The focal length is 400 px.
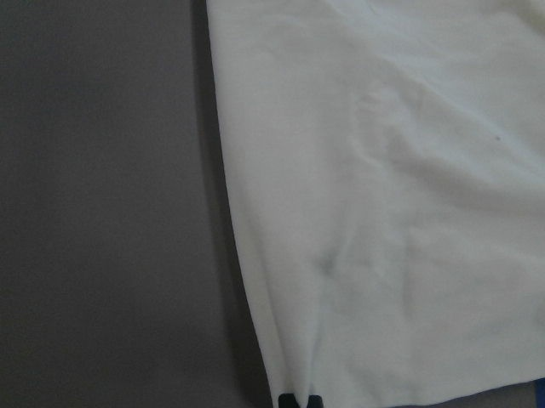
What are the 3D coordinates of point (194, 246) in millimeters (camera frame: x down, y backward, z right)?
(17, -169, -33)

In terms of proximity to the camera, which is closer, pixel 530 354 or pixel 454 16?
pixel 530 354

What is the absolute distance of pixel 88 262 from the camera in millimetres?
161

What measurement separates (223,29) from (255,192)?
0.080 metres

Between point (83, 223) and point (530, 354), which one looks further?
point (530, 354)

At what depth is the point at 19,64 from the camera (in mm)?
168

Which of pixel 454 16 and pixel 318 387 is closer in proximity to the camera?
pixel 318 387

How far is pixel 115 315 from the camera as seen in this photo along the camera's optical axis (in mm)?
159

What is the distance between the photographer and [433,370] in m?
0.175

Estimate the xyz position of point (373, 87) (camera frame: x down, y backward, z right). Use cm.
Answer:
(-5.8, -19.2, 4.9)

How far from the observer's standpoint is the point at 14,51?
0.169 m

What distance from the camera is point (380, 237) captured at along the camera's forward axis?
17.9cm

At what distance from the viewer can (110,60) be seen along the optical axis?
0.176 meters

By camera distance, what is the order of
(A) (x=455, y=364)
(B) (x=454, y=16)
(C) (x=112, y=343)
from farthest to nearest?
(B) (x=454, y=16) > (A) (x=455, y=364) > (C) (x=112, y=343)

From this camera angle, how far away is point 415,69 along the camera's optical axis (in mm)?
198

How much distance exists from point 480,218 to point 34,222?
0.655 ft

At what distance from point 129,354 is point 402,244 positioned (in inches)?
4.99

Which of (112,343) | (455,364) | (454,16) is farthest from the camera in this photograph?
(454,16)

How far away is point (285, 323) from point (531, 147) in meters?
0.156

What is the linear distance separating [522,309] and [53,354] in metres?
0.205

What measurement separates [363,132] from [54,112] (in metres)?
0.137

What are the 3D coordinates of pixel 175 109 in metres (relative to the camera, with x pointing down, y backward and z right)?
(-0.044, -0.177, -0.043)

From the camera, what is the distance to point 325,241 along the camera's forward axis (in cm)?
17.2
